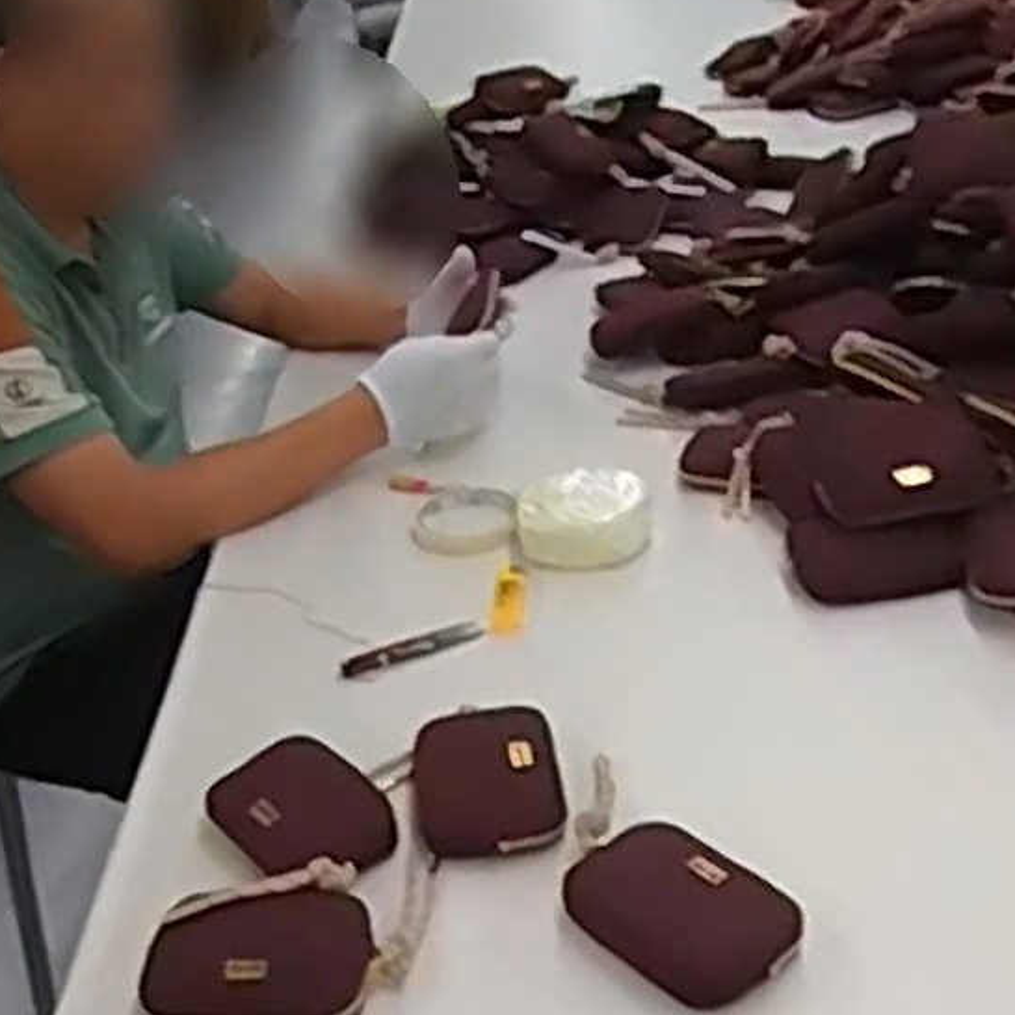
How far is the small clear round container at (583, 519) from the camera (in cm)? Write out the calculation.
Edges: (514, 519), (651, 519)
Actual size ≈ 10.4 cm
Size in the image = 651 - 514 = 137 px
Focal length ≈ 1460 px
Distance = focal length * actual size / size in the image = 1460 * 10.4 / 137 = 110.8 cm
